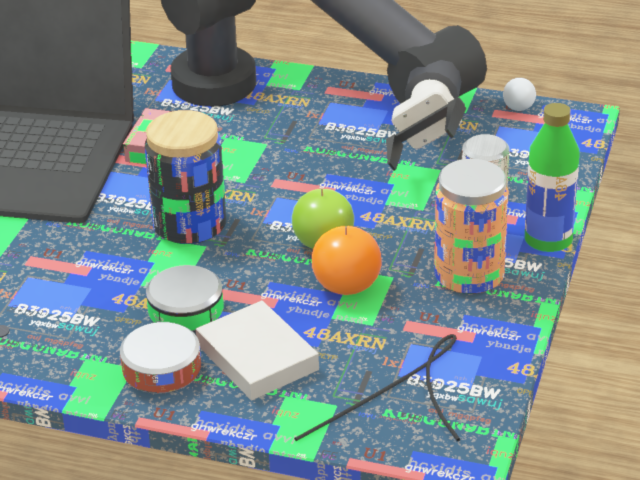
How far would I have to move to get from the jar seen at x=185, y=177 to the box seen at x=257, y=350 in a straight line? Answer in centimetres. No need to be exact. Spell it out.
twenty-five centimetres
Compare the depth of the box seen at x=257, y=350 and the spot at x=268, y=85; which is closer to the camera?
the box seen at x=257, y=350
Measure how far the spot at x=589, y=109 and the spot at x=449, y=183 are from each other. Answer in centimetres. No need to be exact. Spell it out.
forty-four centimetres
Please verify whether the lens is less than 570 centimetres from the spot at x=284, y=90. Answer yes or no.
yes
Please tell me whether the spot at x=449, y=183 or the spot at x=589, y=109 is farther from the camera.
the spot at x=589, y=109
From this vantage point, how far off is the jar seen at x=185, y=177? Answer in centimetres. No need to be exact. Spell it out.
one hundred ninety-eight centimetres
